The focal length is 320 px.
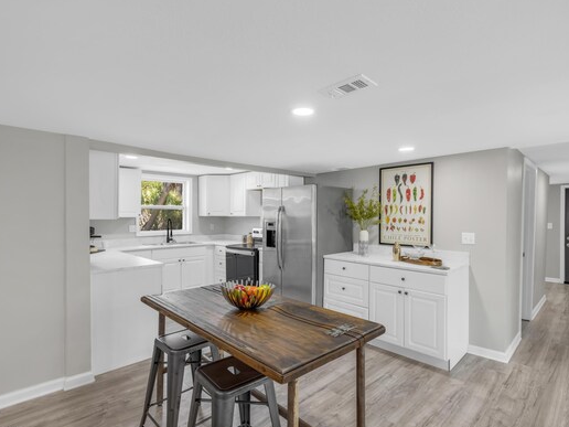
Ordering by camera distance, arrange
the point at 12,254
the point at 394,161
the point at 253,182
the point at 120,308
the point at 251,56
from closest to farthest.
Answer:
the point at 251,56 < the point at 12,254 < the point at 120,308 < the point at 394,161 < the point at 253,182

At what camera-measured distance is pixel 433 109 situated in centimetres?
203

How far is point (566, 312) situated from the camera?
4638mm

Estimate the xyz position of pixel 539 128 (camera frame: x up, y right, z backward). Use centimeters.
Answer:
(66, 198, -245)

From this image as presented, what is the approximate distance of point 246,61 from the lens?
1.42 meters

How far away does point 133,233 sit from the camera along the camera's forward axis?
17.3 feet

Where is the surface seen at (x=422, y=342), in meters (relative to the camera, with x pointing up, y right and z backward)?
(-1.26, 1.35, -3.08)

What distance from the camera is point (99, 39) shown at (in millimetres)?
1273

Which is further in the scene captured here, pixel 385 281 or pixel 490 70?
pixel 385 281

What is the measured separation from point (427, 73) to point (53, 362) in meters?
3.37

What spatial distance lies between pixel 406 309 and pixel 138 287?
2.69 m

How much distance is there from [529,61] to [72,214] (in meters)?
3.21

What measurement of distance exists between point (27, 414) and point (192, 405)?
155 centimetres

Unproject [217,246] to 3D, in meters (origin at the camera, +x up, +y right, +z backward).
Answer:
(-0.59, -1.17, -5.70)

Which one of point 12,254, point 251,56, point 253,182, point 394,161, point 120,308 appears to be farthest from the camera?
point 253,182

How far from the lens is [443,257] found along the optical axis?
11.5 ft

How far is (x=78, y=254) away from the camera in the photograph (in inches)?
108

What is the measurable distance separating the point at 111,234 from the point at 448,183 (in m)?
4.77

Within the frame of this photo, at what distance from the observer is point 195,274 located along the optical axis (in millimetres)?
5509

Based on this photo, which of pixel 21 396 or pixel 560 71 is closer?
pixel 560 71

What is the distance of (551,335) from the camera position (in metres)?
3.76

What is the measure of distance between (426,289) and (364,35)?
2.55m
